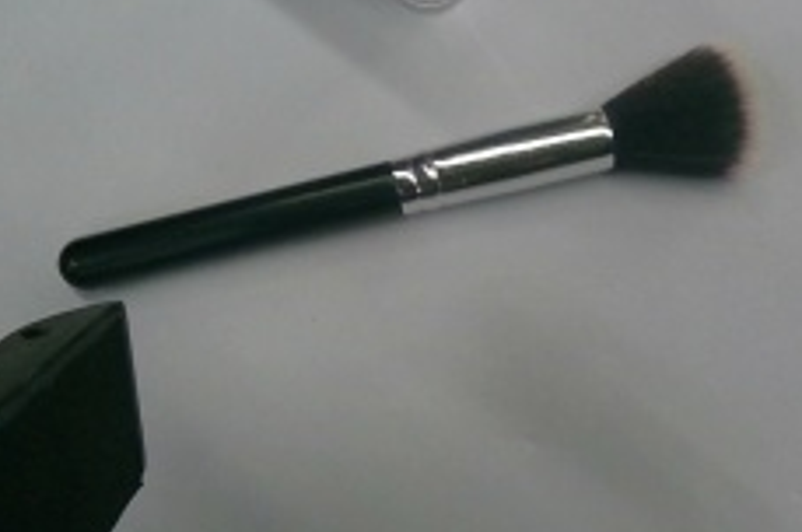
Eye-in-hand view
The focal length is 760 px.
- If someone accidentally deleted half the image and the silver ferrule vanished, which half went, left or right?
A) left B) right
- B)
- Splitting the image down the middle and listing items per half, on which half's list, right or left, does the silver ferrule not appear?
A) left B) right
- A)
